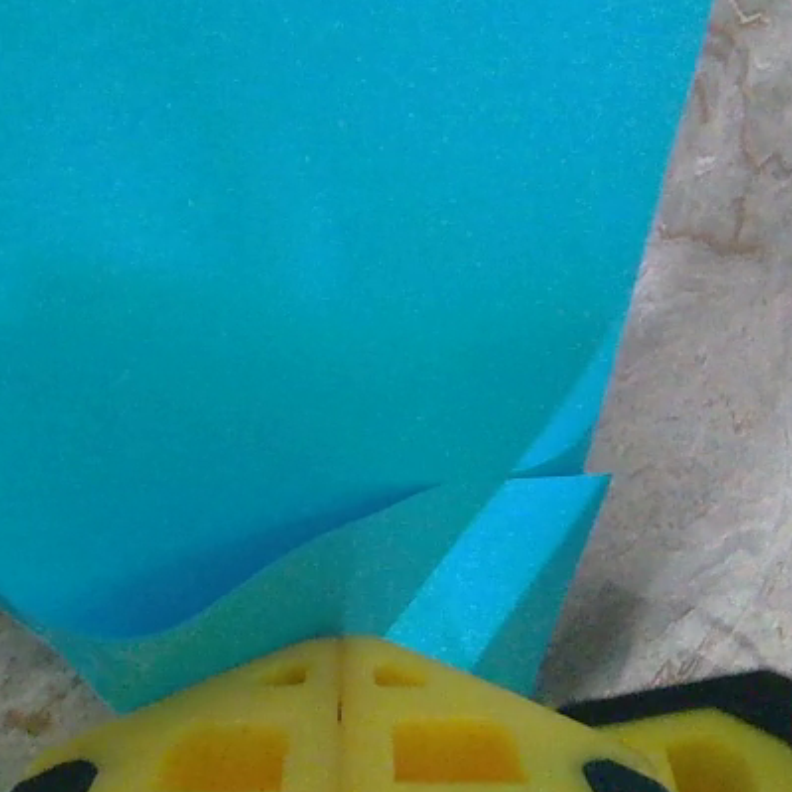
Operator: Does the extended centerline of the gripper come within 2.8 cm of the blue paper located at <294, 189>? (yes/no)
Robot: No
